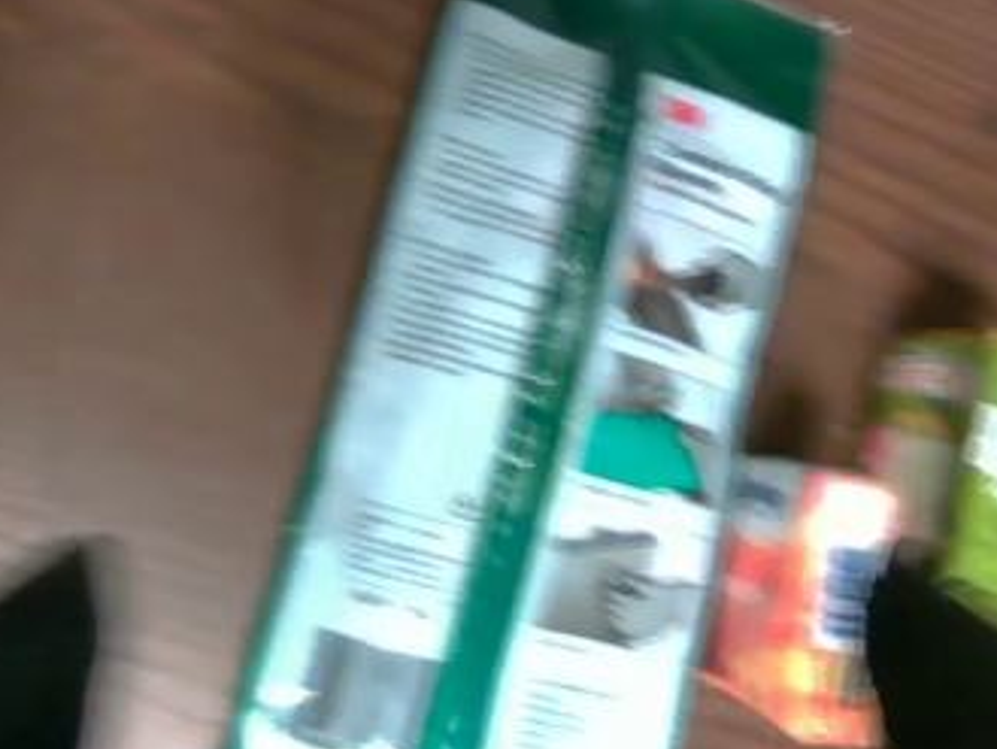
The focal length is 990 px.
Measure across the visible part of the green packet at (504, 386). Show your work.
Physical span ~ 13.0 cm
Edge pixels: (349, 340), (732, 454)
Span in the image = sqrt((732 - 349)**2 + (454 - 340)**2) = 400 px
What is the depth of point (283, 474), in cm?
29.6
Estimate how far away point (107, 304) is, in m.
0.29
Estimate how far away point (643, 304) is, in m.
0.31
